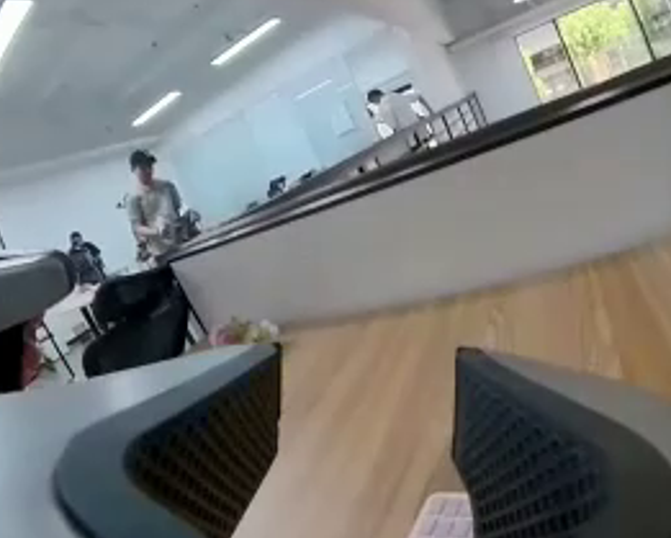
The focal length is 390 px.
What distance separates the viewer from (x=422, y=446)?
45.0 centimetres

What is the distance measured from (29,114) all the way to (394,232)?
283.48 inches

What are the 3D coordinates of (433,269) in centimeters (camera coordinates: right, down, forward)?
(18.9, 0.3, 74.8)

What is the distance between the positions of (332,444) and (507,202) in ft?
1.541

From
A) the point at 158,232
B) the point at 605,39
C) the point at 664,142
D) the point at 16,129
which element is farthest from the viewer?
the point at 16,129

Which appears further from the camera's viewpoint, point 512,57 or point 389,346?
point 512,57

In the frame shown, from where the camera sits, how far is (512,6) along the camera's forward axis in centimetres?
487.3

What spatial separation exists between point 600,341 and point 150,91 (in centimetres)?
773.4

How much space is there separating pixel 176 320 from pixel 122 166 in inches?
272.75

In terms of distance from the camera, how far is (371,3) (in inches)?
117.26

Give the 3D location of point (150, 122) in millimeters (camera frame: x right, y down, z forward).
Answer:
(-3504, -2579, 6569)

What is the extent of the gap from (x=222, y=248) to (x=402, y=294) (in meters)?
0.481

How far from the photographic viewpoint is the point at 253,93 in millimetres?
5754

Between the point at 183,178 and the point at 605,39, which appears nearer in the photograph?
the point at 605,39

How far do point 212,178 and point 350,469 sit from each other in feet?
21.871

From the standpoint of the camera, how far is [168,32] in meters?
4.873

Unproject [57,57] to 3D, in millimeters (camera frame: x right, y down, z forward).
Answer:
(-3791, -2573, 4117)

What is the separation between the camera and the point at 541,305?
0.570 meters

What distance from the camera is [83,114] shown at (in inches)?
233.80

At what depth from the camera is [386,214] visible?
74.2 centimetres

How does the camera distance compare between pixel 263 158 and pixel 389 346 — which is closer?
pixel 389 346

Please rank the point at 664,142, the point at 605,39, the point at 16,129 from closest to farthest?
the point at 664,142 → the point at 605,39 → the point at 16,129

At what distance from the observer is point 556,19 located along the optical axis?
15.216 feet
